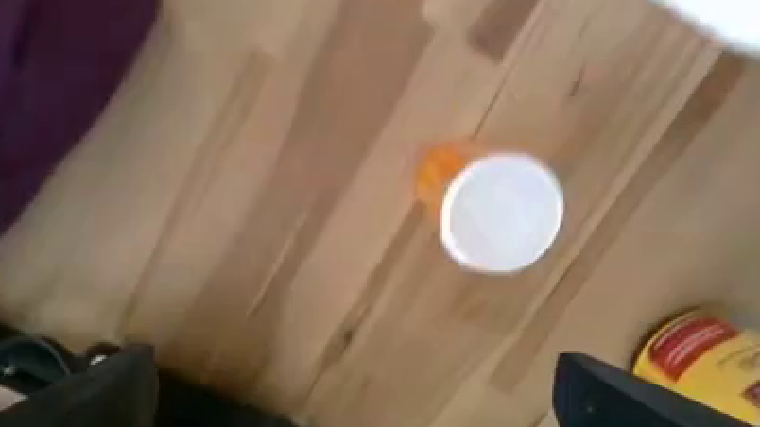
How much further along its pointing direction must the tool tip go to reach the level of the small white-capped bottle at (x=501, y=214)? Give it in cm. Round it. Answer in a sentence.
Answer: Depth-wise, along the approach, the small white-capped bottle at (x=501, y=214) lies in front of the fingers by 13cm.
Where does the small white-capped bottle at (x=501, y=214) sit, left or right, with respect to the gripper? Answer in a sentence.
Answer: For alignment with the small white-capped bottle at (x=501, y=214), the direction of travel is right.
